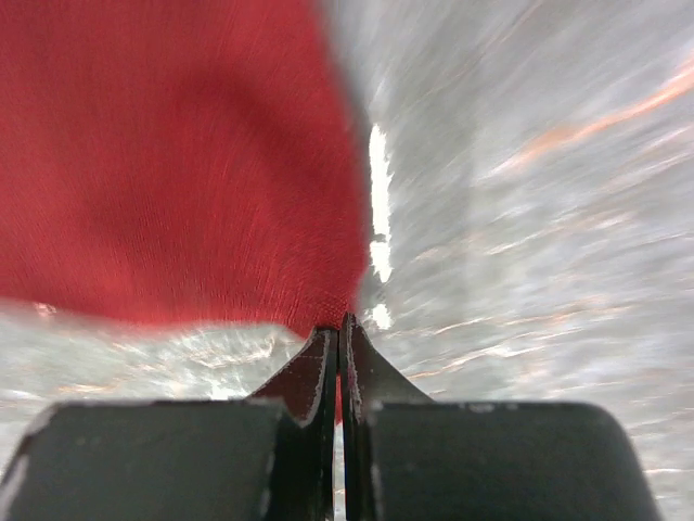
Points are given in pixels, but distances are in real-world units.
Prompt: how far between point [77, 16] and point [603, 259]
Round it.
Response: 10 in.

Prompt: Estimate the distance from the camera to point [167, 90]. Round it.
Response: 7 in.

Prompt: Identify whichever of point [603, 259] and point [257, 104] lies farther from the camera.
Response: Point [603, 259].

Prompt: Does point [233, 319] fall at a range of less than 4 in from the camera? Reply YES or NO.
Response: NO.

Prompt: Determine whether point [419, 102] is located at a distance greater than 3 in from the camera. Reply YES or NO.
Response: YES.

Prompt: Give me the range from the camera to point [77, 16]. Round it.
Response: 6 in.

